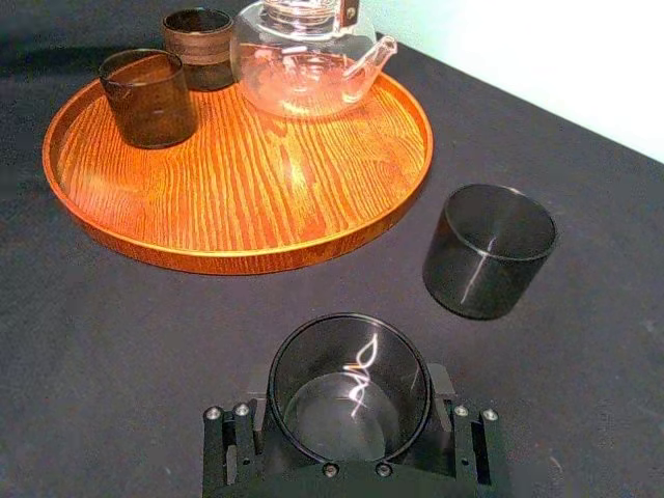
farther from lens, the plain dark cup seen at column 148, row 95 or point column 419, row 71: Point column 419, row 71.
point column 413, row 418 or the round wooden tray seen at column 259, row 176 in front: Point column 413, row 418.
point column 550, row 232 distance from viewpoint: 0.234 meters.
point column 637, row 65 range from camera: 0.369 meters.
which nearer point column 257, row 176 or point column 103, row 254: Point column 103, row 254.
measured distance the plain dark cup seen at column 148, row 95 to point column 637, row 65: 0.427 meters.
